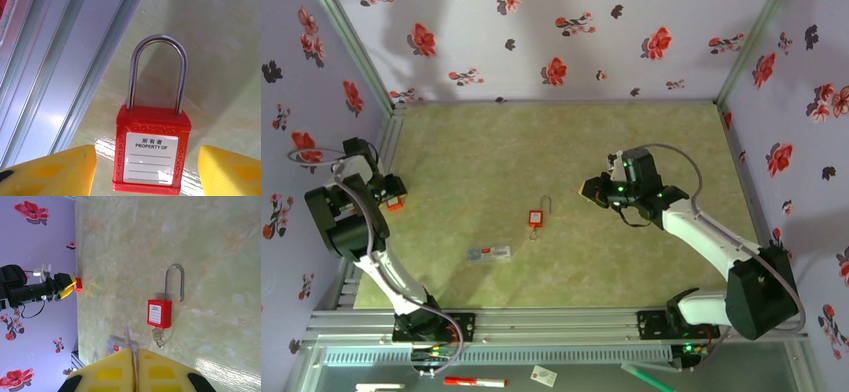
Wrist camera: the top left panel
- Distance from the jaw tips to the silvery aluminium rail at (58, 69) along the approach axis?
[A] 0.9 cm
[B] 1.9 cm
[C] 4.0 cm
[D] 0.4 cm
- [C] 4.0 cm
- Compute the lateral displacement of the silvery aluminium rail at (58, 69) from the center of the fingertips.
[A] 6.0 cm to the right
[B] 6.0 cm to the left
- [B] 6.0 cm to the left
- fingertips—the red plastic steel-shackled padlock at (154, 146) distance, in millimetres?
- 5 mm.
